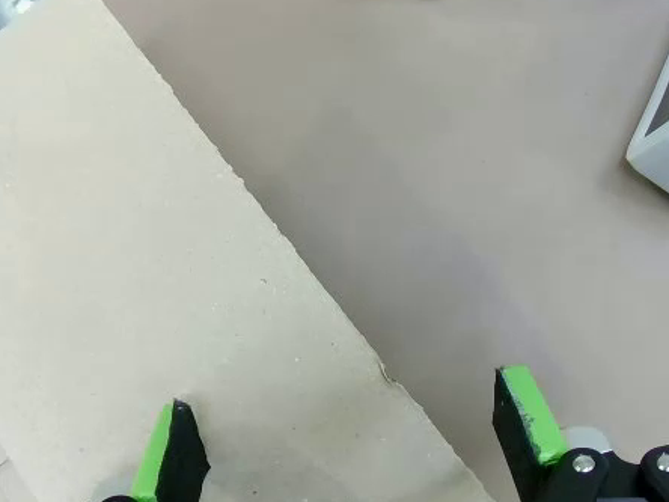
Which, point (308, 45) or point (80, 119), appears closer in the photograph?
point (80, 119)

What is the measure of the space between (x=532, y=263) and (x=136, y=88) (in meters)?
0.18

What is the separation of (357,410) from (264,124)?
17.2 centimetres

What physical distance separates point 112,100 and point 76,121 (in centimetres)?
1.5

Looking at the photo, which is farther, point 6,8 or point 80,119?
point 6,8

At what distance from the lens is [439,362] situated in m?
0.24

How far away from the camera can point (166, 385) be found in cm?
14.4

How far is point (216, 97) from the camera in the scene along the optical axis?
0.889 feet

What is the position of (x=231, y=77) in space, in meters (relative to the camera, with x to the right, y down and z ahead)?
(-0.053, -0.090, 0.271)

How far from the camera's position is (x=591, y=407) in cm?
22.9

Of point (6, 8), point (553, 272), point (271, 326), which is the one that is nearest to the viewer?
point (271, 326)

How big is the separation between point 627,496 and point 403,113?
204mm

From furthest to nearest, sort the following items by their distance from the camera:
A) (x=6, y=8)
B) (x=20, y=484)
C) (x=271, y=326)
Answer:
(x=6, y=8) → (x=20, y=484) → (x=271, y=326)

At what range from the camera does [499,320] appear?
239 millimetres

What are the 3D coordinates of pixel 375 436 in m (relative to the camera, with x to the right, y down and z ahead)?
(0.011, 0.047, 0.133)

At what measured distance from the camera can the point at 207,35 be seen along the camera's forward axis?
10.84 inches

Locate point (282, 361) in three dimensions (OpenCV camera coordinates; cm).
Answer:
(-1.3, 2.8, 13.9)

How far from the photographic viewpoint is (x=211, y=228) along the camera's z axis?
5.69 inches

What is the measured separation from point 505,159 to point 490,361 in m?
0.09

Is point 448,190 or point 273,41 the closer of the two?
point 448,190

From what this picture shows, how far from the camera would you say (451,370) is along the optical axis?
24.1cm

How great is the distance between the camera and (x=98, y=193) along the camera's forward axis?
15.2 cm
